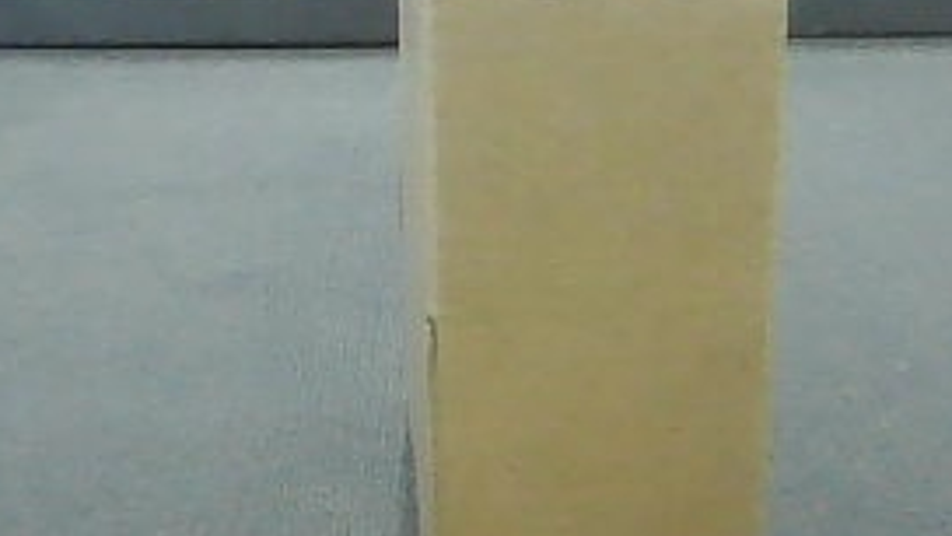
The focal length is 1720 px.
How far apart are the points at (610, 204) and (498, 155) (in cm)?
1.9
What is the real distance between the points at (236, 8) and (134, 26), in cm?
6.6
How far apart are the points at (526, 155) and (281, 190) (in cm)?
52.5
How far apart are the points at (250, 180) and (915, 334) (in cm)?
34.0
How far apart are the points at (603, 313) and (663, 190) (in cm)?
2.1
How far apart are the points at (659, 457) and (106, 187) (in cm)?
55.3
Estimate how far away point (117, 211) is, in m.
0.75
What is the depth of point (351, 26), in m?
1.04
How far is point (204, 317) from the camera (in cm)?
61.9
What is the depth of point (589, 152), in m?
0.26
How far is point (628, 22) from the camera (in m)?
0.25
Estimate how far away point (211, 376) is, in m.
0.57
